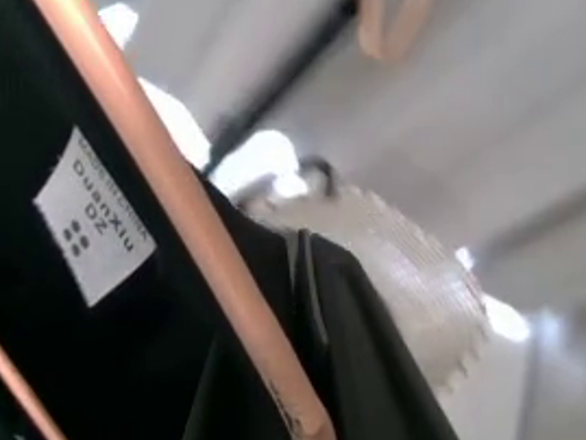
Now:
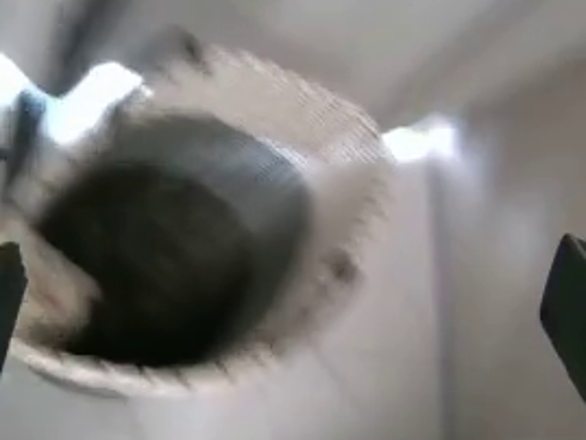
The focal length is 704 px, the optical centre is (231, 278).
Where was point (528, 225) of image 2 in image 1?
out of view
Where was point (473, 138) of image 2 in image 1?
[581, 336]
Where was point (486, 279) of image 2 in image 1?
out of view
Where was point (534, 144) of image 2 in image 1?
out of view
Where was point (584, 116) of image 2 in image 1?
out of view
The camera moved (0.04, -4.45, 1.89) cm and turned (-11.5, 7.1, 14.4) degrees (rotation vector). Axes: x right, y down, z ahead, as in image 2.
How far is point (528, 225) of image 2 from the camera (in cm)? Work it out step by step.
Same point in image 1: out of view, so can't triangulate
Estimated depth ~ 129.3 cm
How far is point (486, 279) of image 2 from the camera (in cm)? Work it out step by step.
Same point in image 1: out of view, so can't triangulate
Estimated depth ~ 135.5 cm
